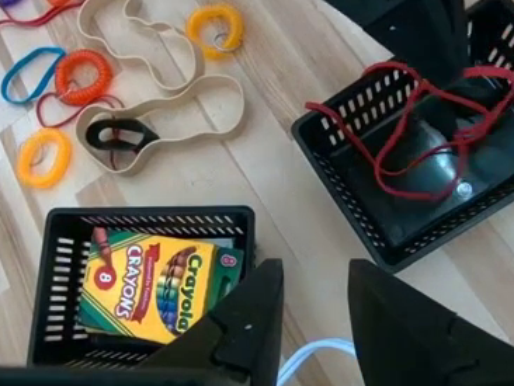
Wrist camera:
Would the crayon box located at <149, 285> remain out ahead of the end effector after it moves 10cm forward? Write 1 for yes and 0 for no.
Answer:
1
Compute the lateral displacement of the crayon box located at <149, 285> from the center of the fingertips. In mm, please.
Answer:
96mm left
